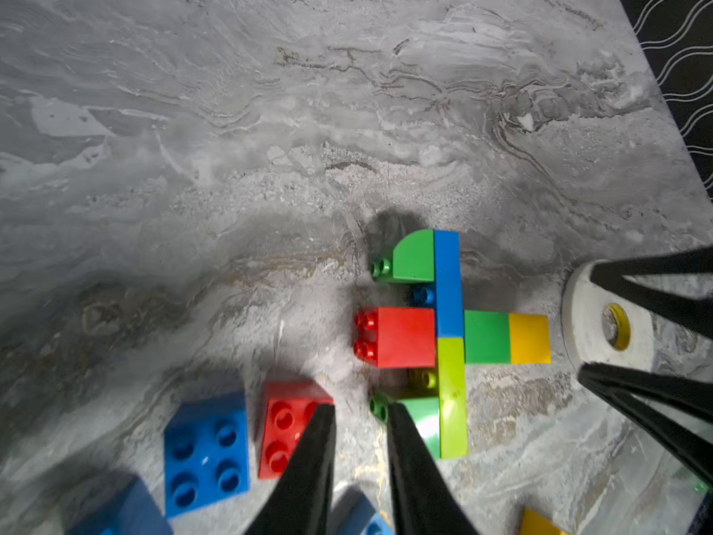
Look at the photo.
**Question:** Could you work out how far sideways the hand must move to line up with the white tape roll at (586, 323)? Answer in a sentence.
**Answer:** Measured sideways from the fingers, the position of the white tape roll at (586, 323) is 19.9 centimetres right.

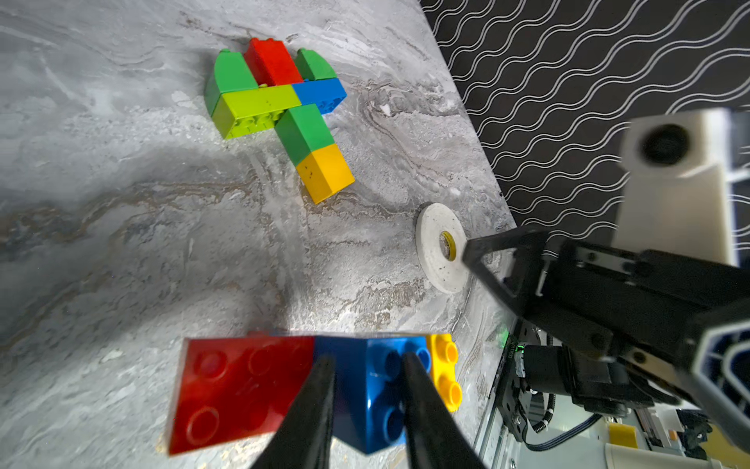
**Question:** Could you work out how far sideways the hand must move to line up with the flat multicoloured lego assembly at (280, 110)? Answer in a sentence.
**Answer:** Measured sideways from the fingers, the position of the flat multicoloured lego assembly at (280, 110) is 7.4 centimetres left.

